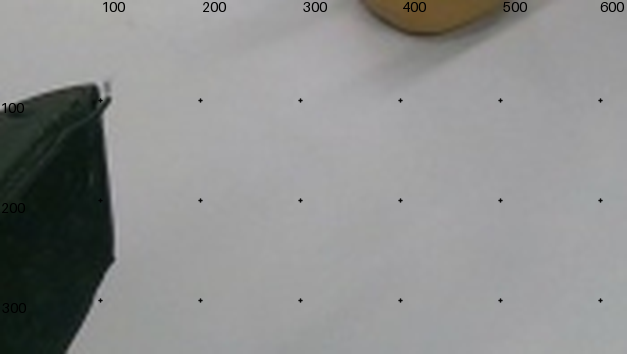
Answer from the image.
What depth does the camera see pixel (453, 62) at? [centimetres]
Approx. 35.7 centimetres.
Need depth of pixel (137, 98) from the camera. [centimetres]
Approx. 34.4 centimetres.
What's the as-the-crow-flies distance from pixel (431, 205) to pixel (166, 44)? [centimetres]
Approx. 15.3 centimetres.
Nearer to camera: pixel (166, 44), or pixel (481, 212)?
Pixel (481, 212).
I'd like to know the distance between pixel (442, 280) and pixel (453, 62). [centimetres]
Approx. 12.1 centimetres.
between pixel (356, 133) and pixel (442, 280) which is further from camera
Pixel (356, 133).
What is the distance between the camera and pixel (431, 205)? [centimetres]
Approx. 29.9 centimetres.
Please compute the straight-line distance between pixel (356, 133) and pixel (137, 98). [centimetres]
Approx. 9.8 centimetres.
